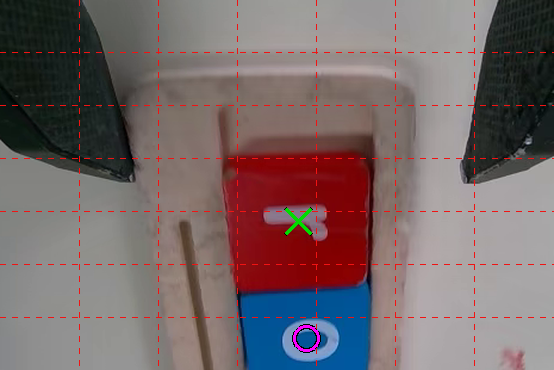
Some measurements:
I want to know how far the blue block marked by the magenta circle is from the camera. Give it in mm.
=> 117mm.
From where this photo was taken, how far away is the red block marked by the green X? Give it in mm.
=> 103mm.
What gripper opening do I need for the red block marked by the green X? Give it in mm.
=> 30mm.
